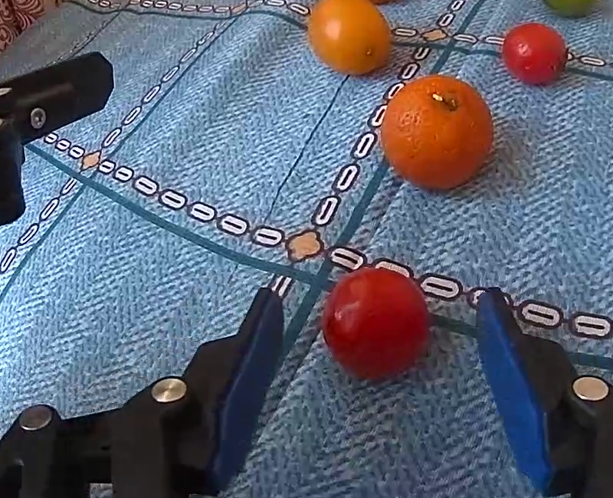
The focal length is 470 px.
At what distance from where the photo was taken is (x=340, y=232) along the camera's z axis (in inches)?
6.20

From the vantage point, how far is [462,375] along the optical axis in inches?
4.80

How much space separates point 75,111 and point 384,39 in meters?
0.13

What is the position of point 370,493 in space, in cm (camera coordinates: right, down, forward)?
(1.4, 6.4, 11.1)

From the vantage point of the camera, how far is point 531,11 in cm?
20.1

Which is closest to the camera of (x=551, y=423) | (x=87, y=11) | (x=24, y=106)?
(x=551, y=423)

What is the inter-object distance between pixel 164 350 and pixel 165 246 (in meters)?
0.04

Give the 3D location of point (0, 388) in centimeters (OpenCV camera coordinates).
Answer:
(-12.5, 6.0, 15.6)

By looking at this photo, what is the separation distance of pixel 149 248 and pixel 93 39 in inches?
8.43

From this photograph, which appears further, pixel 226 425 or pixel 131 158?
pixel 131 158

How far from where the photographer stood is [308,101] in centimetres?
20.1

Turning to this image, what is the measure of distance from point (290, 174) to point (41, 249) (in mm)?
119

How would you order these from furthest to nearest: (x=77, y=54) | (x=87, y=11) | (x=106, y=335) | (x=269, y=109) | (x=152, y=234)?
(x=87, y=11) > (x=77, y=54) > (x=269, y=109) > (x=152, y=234) > (x=106, y=335)

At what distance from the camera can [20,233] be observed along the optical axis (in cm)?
20.0

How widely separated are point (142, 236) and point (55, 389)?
0.229 ft

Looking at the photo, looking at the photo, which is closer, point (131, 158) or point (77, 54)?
point (131, 158)

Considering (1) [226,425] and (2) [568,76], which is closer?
(1) [226,425]

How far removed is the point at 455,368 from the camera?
0.405 ft

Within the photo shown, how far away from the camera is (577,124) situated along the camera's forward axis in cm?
15.5

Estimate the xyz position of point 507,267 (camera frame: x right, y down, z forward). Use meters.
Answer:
(0.061, 0.007, 0.135)

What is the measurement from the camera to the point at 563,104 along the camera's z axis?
162 mm

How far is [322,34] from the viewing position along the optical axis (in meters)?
0.19

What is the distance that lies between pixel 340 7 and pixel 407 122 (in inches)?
3.14
